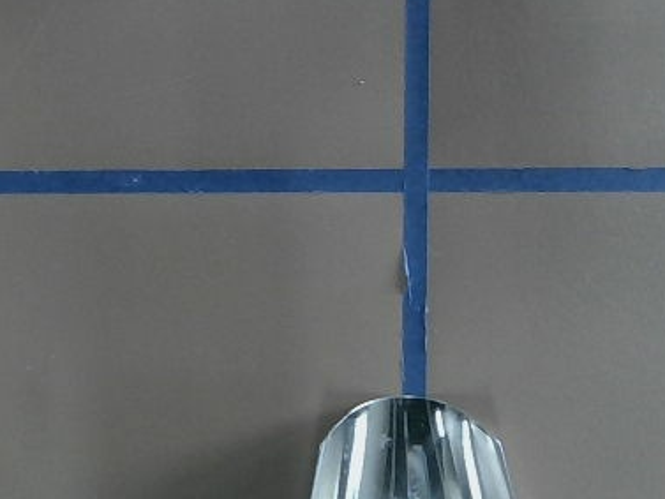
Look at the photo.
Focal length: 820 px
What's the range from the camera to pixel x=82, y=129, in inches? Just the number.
13.7

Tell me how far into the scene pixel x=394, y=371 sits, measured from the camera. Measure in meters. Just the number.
0.343

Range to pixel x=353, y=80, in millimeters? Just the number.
344

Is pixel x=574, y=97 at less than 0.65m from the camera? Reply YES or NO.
YES

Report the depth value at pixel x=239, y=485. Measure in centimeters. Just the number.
34.6

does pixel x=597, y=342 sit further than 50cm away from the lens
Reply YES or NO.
NO

